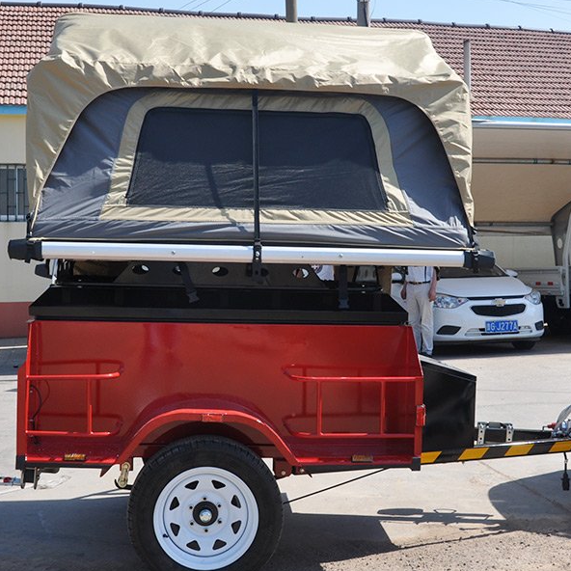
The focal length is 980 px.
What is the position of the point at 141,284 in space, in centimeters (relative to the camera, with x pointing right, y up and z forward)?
(-90, 1, 608)

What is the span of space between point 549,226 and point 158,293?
39.2 ft

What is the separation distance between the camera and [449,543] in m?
5.81

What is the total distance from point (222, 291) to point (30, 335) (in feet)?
3.68

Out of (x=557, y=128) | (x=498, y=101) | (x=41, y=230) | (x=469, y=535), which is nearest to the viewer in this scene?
(x=41, y=230)

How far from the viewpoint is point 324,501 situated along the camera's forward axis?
22.1 feet

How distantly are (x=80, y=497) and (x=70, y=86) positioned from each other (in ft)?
9.95

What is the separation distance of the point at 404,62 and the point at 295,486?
10.5 feet

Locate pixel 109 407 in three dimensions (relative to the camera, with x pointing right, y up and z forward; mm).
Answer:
(-935, -648, 5204)

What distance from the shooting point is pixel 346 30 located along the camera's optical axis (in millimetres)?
5812

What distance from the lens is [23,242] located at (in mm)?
4880

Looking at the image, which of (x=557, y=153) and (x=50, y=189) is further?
(x=557, y=153)

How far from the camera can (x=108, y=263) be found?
620 cm

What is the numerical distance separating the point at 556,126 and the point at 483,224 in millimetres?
3225

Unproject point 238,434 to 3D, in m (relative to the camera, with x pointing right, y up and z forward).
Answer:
(-0.25, -0.79, 5.22)

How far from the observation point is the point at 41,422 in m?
5.26

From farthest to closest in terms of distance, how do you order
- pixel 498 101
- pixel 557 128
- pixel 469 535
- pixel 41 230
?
pixel 498 101 > pixel 557 128 > pixel 469 535 > pixel 41 230

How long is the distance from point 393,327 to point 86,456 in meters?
1.77

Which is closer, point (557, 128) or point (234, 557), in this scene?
point (234, 557)

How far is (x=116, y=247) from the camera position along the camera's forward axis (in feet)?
16.1

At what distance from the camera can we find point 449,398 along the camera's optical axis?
5.66 m

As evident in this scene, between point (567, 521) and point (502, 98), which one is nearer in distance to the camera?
point (567, 521)

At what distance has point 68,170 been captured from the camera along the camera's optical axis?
511 cm
